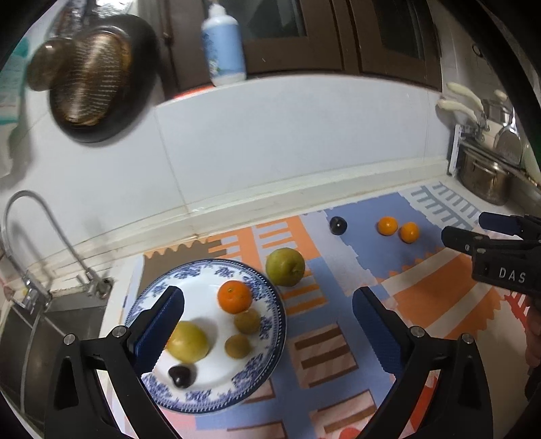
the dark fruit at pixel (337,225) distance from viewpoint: 31.1 cm.
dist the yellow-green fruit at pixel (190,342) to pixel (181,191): 25.6 cm.
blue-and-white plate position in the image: (267,303)
